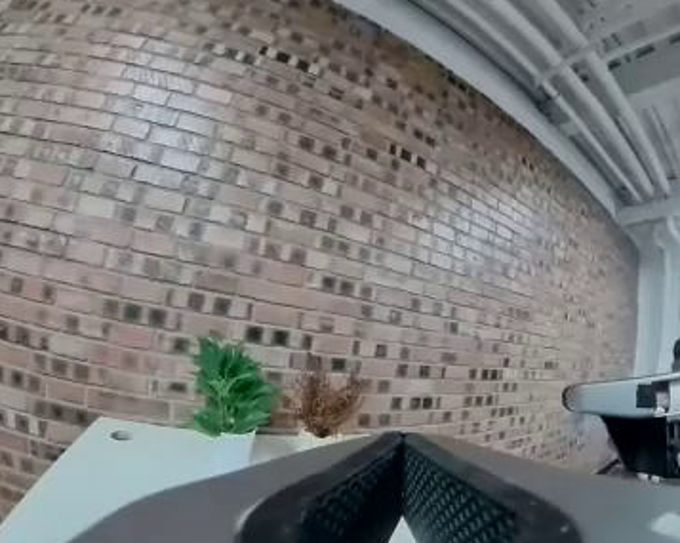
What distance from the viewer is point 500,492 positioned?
0.179 feet

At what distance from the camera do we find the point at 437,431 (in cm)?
95.8

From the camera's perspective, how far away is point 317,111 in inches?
36.45

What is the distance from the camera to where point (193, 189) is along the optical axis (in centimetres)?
77.0

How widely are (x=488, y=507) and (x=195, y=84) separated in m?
1.087

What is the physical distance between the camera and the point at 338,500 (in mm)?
67

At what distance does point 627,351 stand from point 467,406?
2227 millimetres

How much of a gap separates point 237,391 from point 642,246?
3676 millimetres

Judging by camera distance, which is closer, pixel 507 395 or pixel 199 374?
pixel 199 374

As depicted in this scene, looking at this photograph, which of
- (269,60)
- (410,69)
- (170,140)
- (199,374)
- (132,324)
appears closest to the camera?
(199,374)

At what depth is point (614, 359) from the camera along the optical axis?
5.355 feet

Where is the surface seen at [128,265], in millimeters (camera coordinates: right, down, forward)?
(-551, -24, 692)

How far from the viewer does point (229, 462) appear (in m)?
0.527

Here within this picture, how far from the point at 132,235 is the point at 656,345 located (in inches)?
147.26

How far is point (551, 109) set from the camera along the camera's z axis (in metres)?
1.613

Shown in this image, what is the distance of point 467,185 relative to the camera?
1.137m

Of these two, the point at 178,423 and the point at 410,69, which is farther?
the point at 410,69

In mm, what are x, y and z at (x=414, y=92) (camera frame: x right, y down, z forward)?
(284, -759, 1090)

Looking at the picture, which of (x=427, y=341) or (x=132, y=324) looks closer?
(x=132, y=324)

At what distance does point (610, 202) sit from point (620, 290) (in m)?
0.777

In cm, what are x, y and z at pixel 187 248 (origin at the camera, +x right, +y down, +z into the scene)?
(-40.7, -6.5, 75.1)

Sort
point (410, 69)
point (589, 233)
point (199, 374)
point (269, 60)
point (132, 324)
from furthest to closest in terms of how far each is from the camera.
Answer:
point (589, 233), point (410, 69), point (269, 60), point (132, 324), point (199, 374)

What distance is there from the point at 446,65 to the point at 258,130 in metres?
0.984
